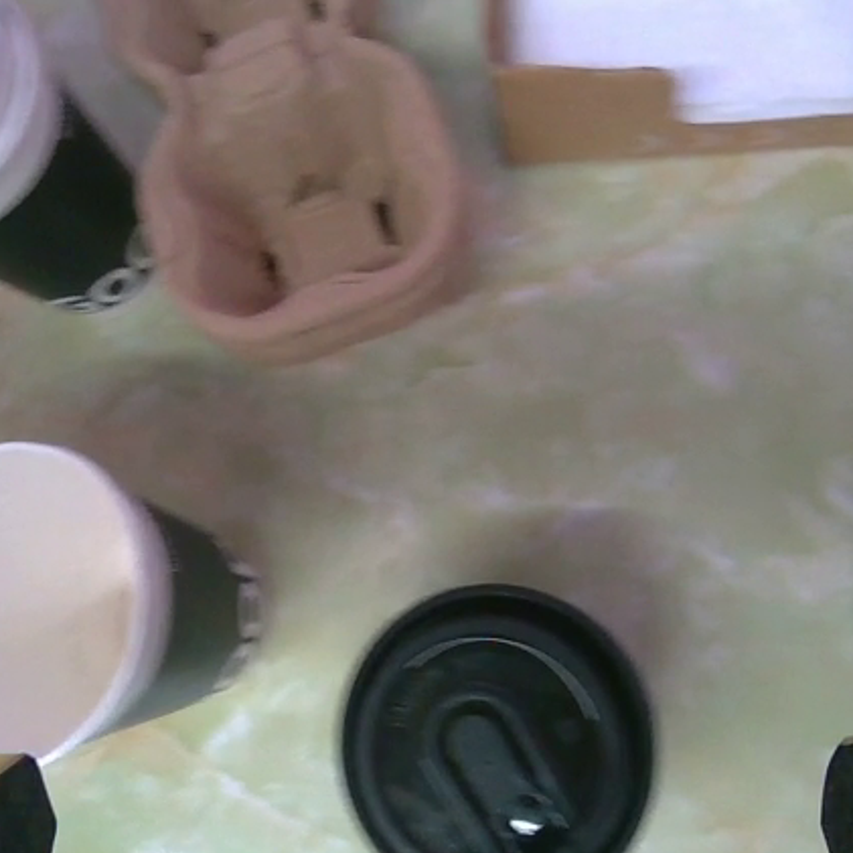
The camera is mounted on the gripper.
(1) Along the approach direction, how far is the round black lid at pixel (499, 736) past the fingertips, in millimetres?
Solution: approximately 91mm
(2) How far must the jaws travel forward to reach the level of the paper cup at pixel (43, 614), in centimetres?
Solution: approximately 10.3cm
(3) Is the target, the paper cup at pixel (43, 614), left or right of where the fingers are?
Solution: left
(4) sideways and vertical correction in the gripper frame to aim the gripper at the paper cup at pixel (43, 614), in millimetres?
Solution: left 101mm and down 48mm
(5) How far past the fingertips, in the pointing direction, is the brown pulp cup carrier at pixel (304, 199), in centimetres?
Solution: approximately 25.8cm
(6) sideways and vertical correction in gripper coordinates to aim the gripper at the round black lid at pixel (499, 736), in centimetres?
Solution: right 1.9cm and down 7.8cm
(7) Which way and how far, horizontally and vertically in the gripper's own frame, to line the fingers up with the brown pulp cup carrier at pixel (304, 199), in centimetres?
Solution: left 4.8cm and up 4.1cm
